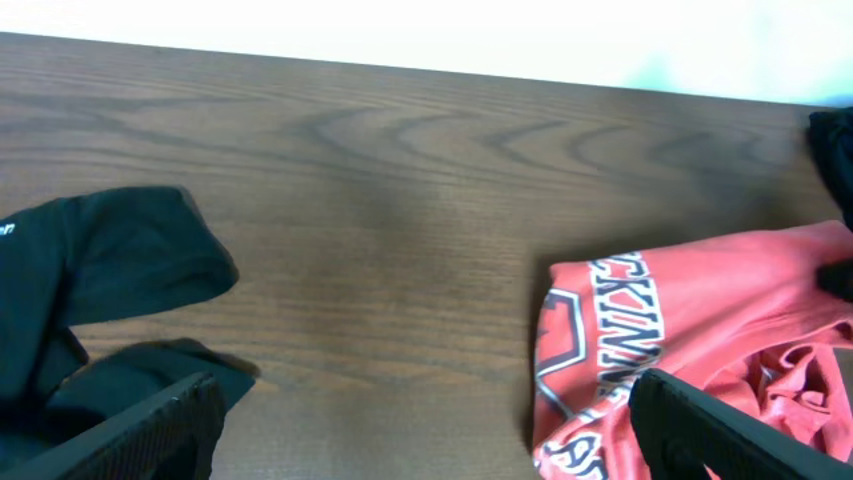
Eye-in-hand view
How much left-right adjustment before the fingers are lined up with the navy garment @ column 113, row 255? Use millimetres. Answer in a sentence. -> I'd say 241 millimetres to the left.
Along the approach direction, how far is the navy garment @ column 113, row 255 past the fingertips? Use millimetres. Tell me briefly. -> 217 millimetres along the approach axis.
